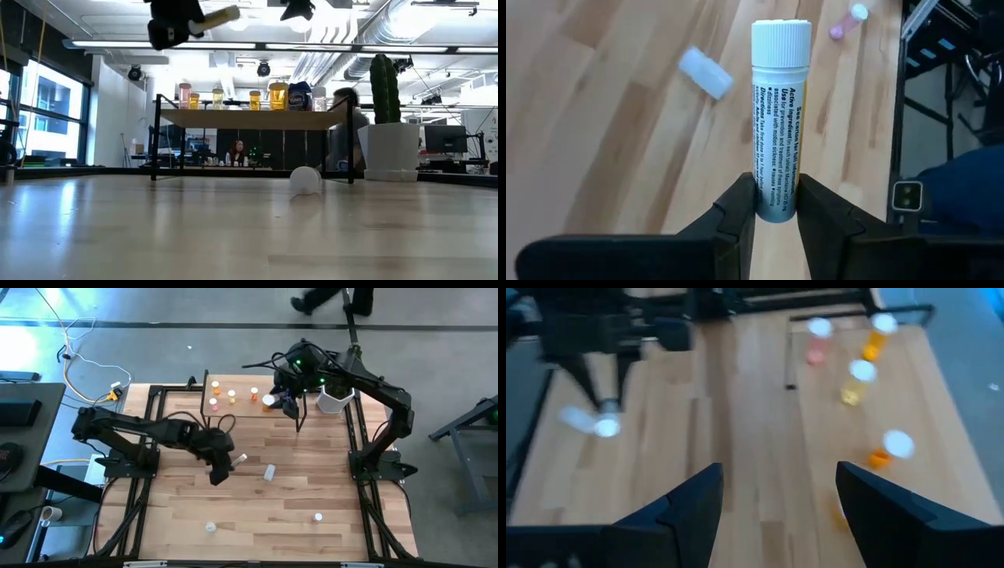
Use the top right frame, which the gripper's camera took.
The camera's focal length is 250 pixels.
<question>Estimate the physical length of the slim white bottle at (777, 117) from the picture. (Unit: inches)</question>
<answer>Best guess, 2.9in.</answer>
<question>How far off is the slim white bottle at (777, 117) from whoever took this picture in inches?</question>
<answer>3.3in or so.</answer>
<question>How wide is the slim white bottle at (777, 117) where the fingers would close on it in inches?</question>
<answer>Maybe 0.7in.</answer>
